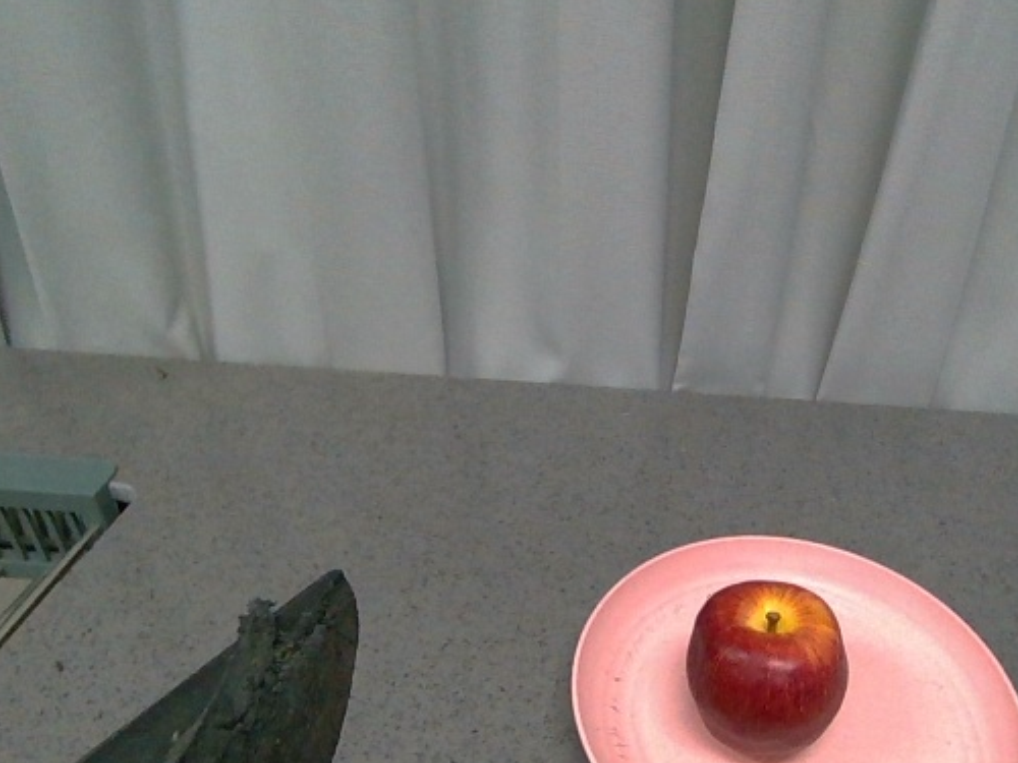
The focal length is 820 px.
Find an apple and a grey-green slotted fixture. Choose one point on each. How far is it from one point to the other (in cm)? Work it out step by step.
Apple: pixel (764, 660), depth ~ 36.1 cm
Grey-green slotted fixture: pixel (31, 509), depth ~ 56.0 cm
Offset in the image plane ~ 47.4 cm
Depth offset = 56.0 - 36.1 = 19.9 cm
Distance = sqrt(offset in the image plane**2 + depth offset**2) = sqrt(47.4**2 + 19.9**2) = 51.4 cm
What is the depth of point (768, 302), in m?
0.665
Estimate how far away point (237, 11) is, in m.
0.566
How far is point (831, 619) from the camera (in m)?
0.382
